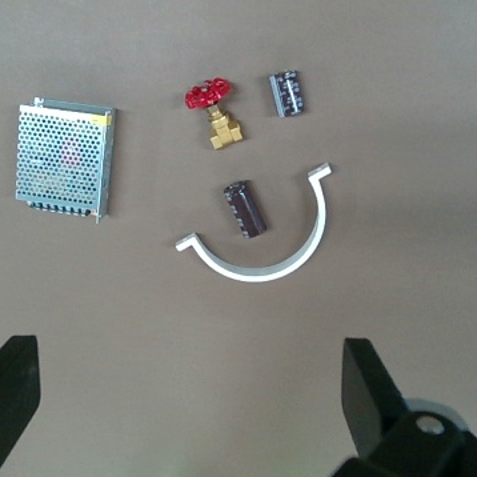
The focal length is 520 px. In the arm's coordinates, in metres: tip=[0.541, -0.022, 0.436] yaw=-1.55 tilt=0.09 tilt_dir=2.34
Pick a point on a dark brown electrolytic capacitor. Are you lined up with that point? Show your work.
Dark brown electrolytic capacitor: at (237, 192)
Spot straight below the gripper: (240, 166)
Error right in the image ≈ -0.003 m
Error up in the image ≈ -0.027 m
Image right, in the arm's axes = (cos(yaw), sin(yaw)) = (cos(-1.55), sin(-1.55)) = (0.021, -1.000)
Image up, in the arm's axes = (-sin(yaw), cos(yaw)) = (1.000, 0.021)
Move = error right · image right + error up · image up = -0.003 · (0.021, -1.000) + (-0.027) · (1.000, 0.021) = (-0.027, 0.002) m
Goal = tip + move = (0.541, -0.022) + (-0.027, 0.002) = (0.514, -0.020) m
Length of the move = √((-0.027)² + 0.002²) = 0.027 m
Lined up (within 0.02 m)? 0.027 ≥ 0.02, so no
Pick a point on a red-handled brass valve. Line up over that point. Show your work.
Red-handled brass valve: at (225, 131)
Spot straight below the gripper: (240, 166)
Error right in the image ≈ -0.014 m
Error up in the image ≈ 0.043 m
Image right, in the arm's axes = (cos(yaw), sin(yaw)) = (cos(-1.55), sin(-1.55)) = (0.021, -1.000)
Image up, in the arm's axes = (-sin(yaw), cos(yaw)) = (1.000, 0.021)
Move = error right · image right + error up · image up = -0.014 · (0.021, -1.000) + 0.043 · (1.000, 0.021) = (0.043, 0.015) m
Goal = tip + move = (0.541, -0.022) + (0.043, 0.015) = (0.584, -0.007) m
Length of the move = √(0.043² + 0.015²) = 0.046 m
Lined up to begin with (within 0.02 m)? 0.046 ≥ 0.02, so no
